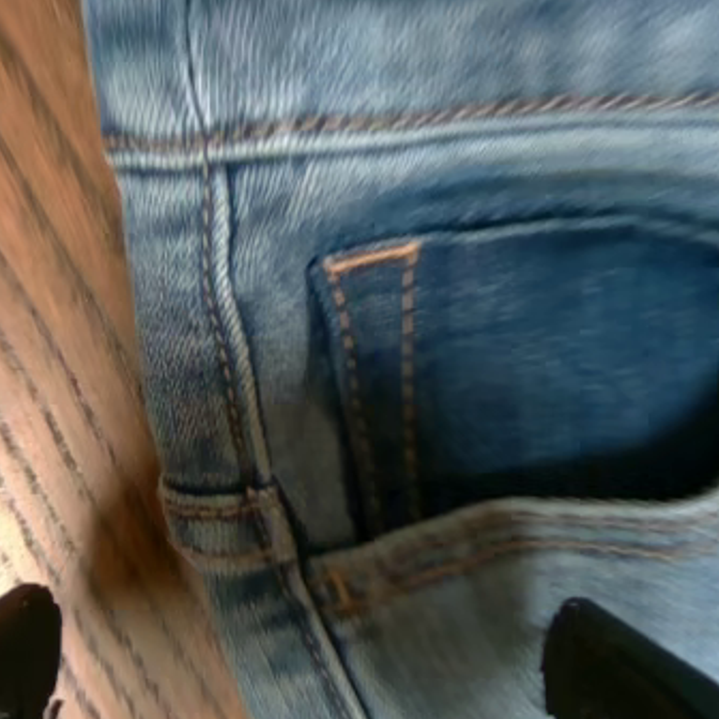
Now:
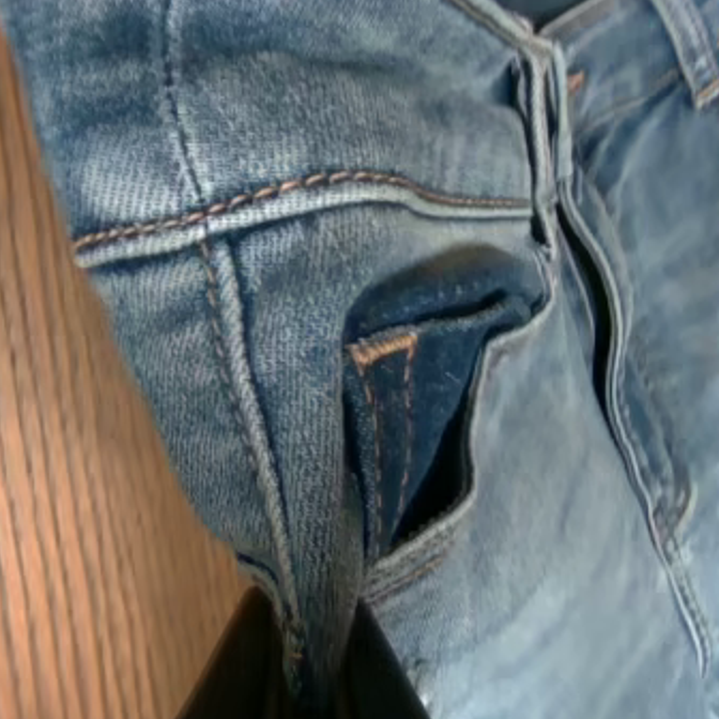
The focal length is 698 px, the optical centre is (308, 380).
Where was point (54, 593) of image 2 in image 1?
out of view
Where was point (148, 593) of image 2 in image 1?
out of view
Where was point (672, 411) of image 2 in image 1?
out of view
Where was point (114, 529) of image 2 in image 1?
out of view
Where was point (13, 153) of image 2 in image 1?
out of view
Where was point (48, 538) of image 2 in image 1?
out of view
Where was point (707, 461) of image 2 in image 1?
out of view
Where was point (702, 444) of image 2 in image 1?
out of view
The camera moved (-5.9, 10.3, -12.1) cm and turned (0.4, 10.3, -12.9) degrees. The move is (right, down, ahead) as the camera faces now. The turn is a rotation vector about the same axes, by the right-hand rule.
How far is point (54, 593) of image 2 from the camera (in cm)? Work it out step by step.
Same point in image 1: out of view, so can't triangulate
Depth by eye ~ 23.0 cm
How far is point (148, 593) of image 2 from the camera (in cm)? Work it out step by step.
Same point in image 1: out of view, so can't triangulate
Depth by eye ~ 23.7 cm
